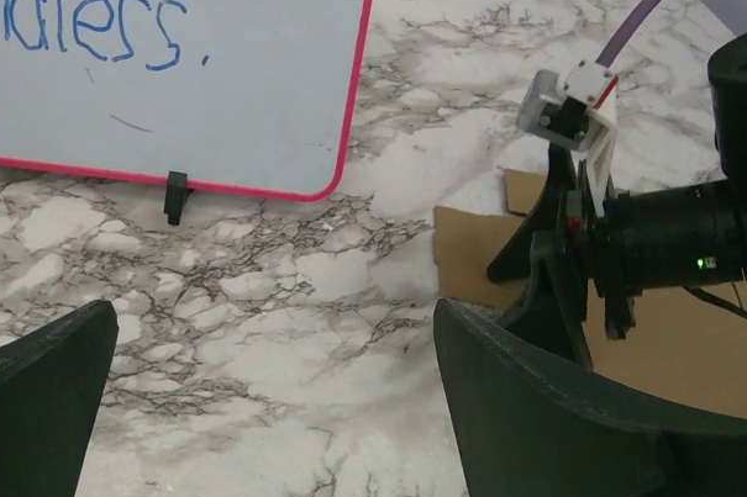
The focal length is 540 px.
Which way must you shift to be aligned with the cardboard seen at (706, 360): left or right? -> Right.
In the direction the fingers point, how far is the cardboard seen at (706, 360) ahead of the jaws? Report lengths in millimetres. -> 120 mm.
